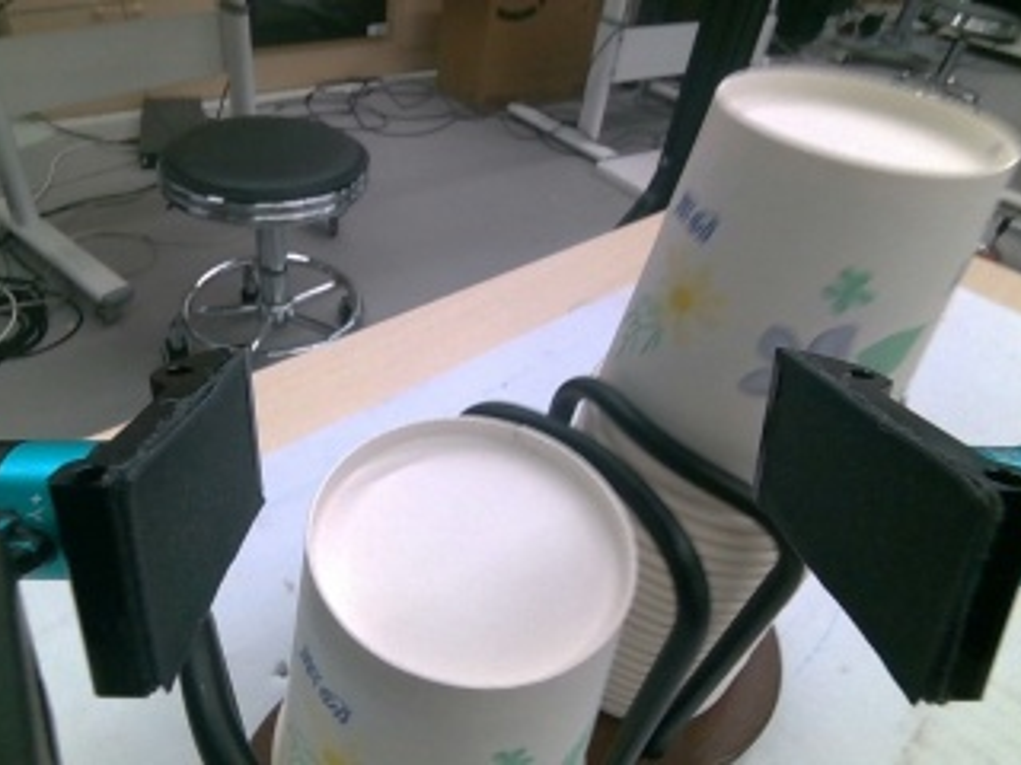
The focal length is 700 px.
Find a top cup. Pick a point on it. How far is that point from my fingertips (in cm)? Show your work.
Where the fingertips would meet: at (506, 427), depth ≈ 11.4 cm
Top cup: at (457, 588), depth ≈ 11.0 cm
Forward = object depth - fingertip depth = 11.0 - 11.4 = -0.4 cm
Right of the fingertips ≈ -0.8 cm
Down from the fingertips ≈ 2.5 cm
Total distance = sqrt(forward^2 + right^2 + down^2) = sqrt((-0.4)^2 + (-0.8)^2 + 2.5^2) = 2.7 cm
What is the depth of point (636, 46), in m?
2.017
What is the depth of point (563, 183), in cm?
209.5
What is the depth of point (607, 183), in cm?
212.5
